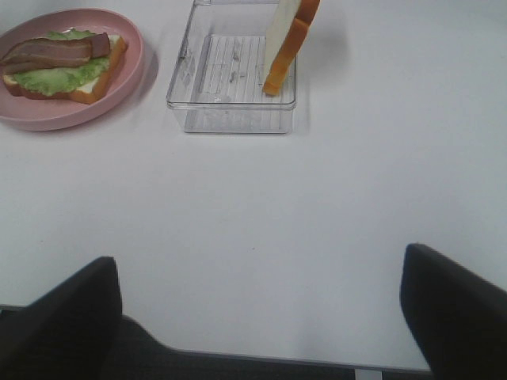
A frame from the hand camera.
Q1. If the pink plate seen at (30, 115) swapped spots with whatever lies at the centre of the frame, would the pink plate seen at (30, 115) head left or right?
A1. right

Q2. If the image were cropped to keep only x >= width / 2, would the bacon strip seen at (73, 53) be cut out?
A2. yes

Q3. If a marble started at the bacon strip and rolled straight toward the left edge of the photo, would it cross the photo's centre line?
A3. no

